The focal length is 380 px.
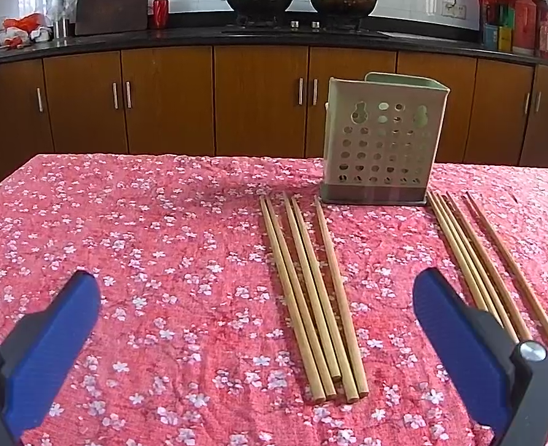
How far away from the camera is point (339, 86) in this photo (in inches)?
13.73

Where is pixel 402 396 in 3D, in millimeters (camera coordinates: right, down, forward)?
(78, 108, 205)

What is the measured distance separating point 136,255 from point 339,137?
232 mm

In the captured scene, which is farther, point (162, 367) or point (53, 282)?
point (53, 282)

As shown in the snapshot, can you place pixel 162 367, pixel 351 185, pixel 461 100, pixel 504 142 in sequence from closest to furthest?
pixel 162 367 < pixel 351 185 < pixel 461 100 < pixel 504 142

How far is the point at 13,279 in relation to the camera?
27.0 cm

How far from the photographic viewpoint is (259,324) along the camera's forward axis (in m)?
0.261

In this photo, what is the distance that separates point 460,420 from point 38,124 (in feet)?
5.672

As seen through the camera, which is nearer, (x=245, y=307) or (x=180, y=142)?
(x=245, y=307)

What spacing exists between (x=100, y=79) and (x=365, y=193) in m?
1.306

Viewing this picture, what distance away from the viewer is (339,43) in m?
1.316

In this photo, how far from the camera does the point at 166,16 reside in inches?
63.72

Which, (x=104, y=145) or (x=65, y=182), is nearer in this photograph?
(x=65, y=182)

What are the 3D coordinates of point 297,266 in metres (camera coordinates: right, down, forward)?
(0.020, 0.038, 0.320)

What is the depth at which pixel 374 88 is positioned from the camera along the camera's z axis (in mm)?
347

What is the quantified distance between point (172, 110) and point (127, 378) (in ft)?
4.422

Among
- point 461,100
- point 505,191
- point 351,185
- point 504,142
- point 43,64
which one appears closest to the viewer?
point 351,185

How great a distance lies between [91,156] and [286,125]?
106.1 cm

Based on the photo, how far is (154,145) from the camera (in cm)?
147.5

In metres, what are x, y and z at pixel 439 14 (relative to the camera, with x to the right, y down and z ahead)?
(0.957, -1.139, 1.746)

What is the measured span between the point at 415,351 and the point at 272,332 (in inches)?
3.93

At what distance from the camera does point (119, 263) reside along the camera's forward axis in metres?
0.306

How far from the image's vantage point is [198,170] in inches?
19.13
